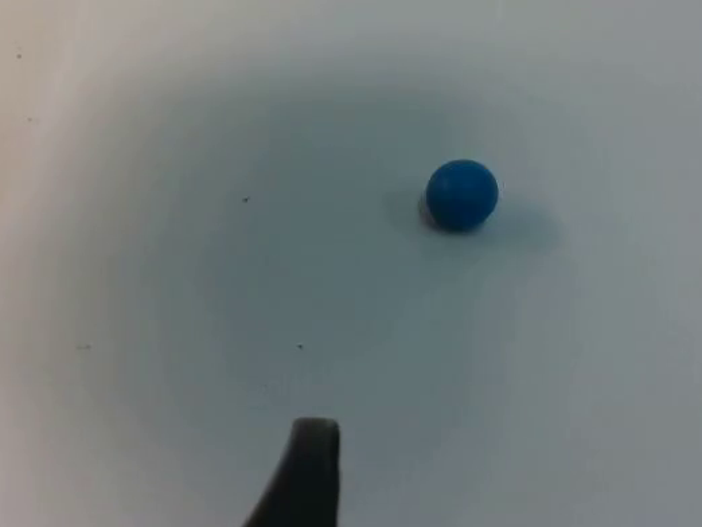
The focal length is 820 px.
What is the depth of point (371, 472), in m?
0.409
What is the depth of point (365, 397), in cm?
43.7
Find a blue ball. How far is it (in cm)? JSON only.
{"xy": [460, 199], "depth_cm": 49.0}
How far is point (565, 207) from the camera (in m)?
0.530
